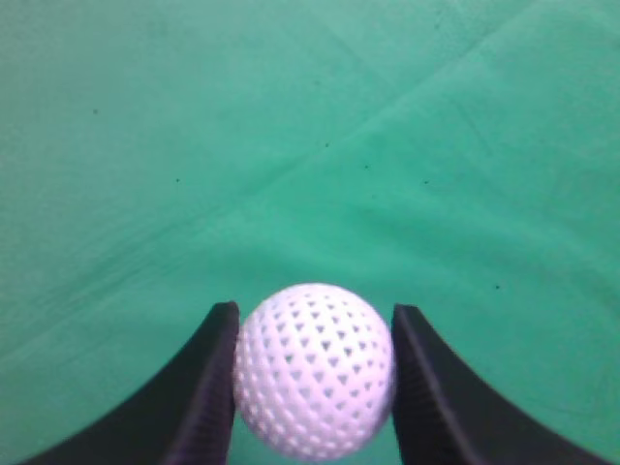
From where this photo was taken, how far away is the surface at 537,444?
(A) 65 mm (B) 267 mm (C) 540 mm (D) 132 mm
A
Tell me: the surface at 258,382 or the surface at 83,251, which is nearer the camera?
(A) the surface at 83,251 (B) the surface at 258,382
B
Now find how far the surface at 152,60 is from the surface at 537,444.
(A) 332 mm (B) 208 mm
B
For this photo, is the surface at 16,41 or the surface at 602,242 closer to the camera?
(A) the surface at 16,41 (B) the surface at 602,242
A
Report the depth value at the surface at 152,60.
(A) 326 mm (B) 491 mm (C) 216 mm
C
